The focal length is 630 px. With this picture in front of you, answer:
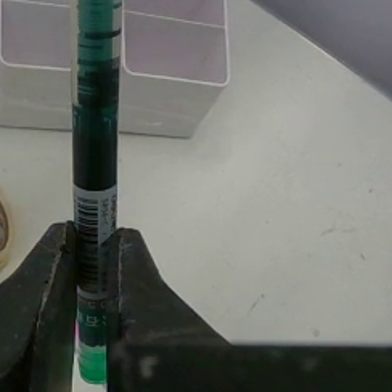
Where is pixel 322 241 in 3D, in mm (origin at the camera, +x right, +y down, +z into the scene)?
(106, 39, 557)

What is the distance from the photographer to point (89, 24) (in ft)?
0.371

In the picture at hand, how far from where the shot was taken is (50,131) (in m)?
0.512

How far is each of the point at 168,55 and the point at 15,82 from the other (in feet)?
0.474

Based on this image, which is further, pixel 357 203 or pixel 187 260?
pixel 357 203

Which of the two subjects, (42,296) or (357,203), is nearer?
(42,296)

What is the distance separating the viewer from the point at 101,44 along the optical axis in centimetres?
11.5

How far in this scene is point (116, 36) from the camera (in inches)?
4.59

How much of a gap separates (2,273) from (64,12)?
20.6 cm

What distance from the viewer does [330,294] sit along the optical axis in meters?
0.527

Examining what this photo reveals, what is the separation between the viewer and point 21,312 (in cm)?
9.1

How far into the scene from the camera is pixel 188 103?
0.527 m

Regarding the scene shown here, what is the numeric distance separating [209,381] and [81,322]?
12.2 cm

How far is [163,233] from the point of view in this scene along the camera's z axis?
1.629 ft

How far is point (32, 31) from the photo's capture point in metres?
0.480

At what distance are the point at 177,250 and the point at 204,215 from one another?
0.148ft

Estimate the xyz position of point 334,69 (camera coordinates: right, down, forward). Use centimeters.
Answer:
(15.3, -14.1, 72.0)

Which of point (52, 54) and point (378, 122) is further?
point (378, 122)

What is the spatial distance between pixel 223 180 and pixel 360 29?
31.8 centimetres

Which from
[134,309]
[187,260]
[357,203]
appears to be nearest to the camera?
[134,309]

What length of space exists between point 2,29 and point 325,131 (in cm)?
33.6

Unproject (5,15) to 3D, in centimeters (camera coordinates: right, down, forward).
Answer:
(-14.4, -13.7, 45.9)

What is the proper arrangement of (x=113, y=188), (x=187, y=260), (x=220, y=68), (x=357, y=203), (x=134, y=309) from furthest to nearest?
(x=357, y=203), (x=220, y=68), (x=187, y=260), (x=113, y=188), (x=134, y=309)
